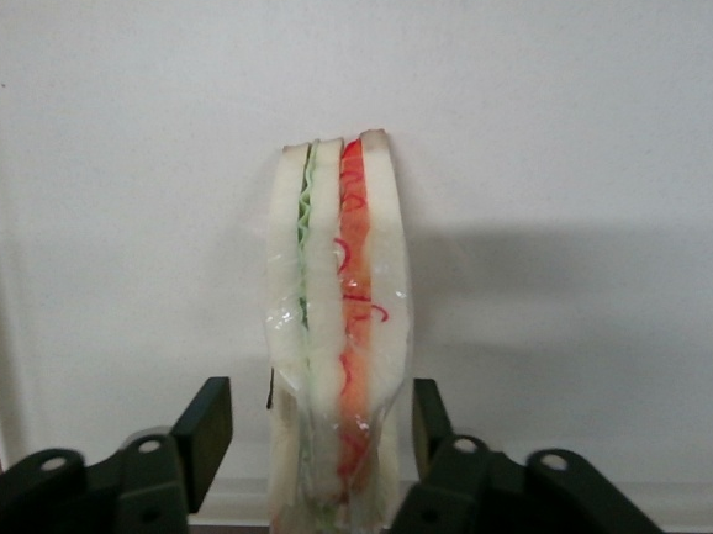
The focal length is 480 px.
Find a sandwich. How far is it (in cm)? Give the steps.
Position in the image: (338, 312)
Edges: (267, 332), (412, 332)
Span in pixels = 412 − 267 = 145 px
Actual span ≈ 4.7 cm
Distance from the camera = focal length × actual span / span in pixels = 480 × 4.7 / 145 = 15.6 cm
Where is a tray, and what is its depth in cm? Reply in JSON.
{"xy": [554, 126], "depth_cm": 20.2}
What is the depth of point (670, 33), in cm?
19.2
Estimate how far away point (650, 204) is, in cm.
20.6
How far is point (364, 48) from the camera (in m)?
0.201
